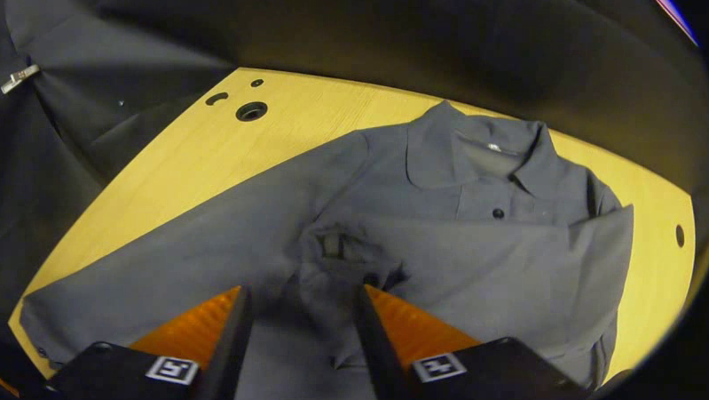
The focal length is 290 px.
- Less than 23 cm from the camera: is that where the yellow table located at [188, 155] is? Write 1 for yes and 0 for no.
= 0
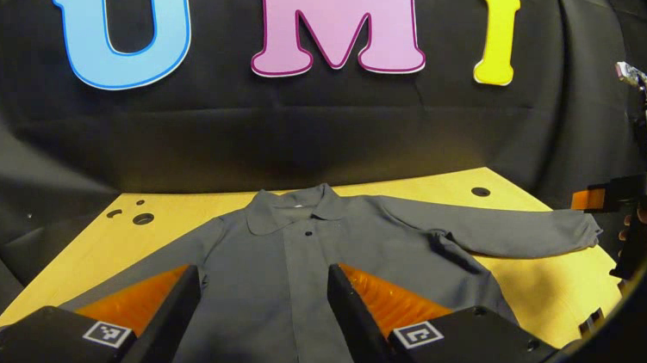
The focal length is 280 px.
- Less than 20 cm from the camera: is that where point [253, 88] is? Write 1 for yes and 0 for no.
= 0
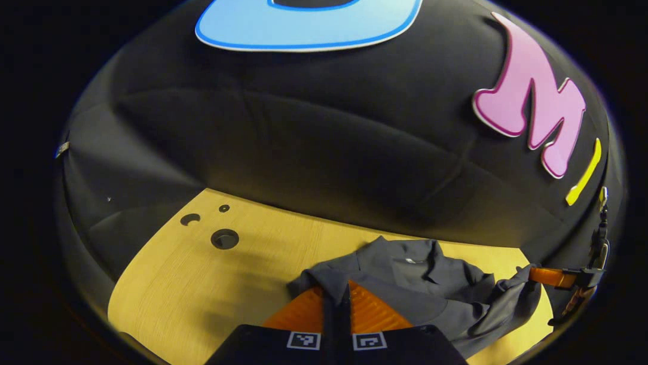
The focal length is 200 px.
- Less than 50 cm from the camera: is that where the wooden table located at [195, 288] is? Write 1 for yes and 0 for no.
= 1
